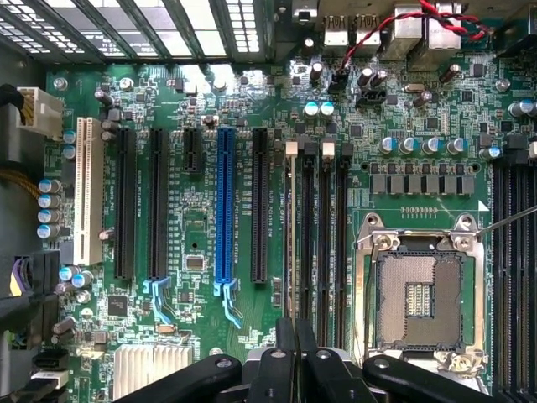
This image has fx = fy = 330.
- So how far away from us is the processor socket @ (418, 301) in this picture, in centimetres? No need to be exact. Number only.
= 20
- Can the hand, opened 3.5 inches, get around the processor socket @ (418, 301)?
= Yes
